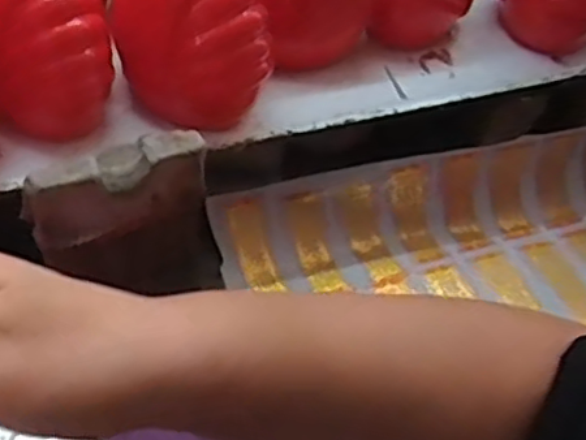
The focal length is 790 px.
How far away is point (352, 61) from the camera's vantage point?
26.04 inches

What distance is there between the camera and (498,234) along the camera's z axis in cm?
73.7

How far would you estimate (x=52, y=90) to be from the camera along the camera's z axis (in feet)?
1.685

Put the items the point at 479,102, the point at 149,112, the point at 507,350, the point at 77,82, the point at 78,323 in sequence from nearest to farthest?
the point at 78,323, the point at 507,350, the point at 77,82, the point at 149,112, the point at 479,102

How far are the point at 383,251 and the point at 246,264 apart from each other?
0.118 meters

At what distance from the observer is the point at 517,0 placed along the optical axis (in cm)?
69.3

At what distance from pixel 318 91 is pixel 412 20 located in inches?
4.29

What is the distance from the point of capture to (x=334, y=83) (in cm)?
64.0

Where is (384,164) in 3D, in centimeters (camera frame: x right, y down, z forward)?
(7.6, -4.7, 68.6)

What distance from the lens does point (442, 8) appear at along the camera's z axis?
657 millimetres

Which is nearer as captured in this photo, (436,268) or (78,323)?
(78,323)

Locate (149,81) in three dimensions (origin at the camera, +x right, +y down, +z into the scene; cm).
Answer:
(-10.5, -10.1, 56.4)

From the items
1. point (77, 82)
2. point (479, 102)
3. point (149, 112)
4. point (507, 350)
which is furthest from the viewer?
point (479, 102)

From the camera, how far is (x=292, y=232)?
67.6 cm

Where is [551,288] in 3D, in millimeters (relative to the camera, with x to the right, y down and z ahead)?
(213, 56, 708)

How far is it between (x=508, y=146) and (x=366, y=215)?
5.45 inches

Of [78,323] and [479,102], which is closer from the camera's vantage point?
[78,323]

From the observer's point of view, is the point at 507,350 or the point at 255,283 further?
the point at 255,283

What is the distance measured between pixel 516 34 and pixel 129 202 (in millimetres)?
386

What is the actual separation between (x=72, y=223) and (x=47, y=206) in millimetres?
24

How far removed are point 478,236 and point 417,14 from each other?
0.202 m

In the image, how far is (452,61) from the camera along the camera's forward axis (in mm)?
671

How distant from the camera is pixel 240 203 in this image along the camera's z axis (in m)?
0.662
